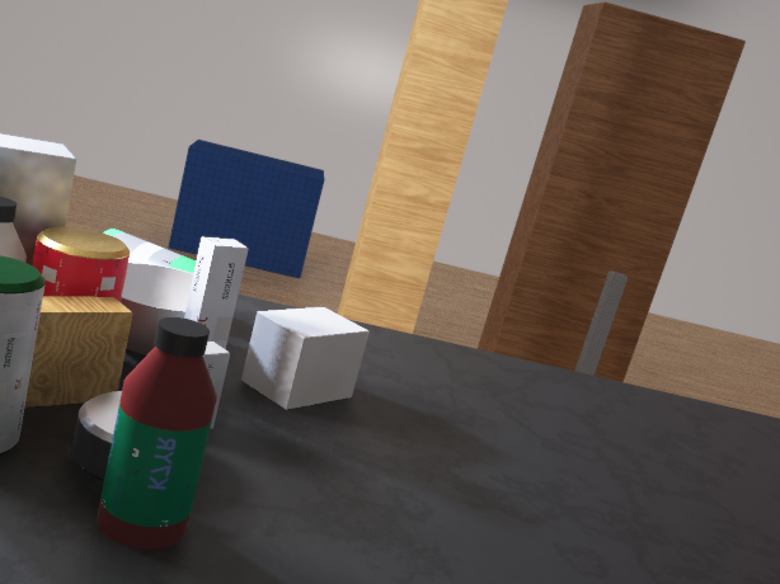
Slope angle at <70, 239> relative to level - 0°
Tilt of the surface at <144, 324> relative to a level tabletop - 70°
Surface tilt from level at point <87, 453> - 90°
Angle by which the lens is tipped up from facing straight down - 76°
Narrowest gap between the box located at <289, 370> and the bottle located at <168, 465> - 20 centimetres
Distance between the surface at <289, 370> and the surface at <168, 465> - 26 centimetres
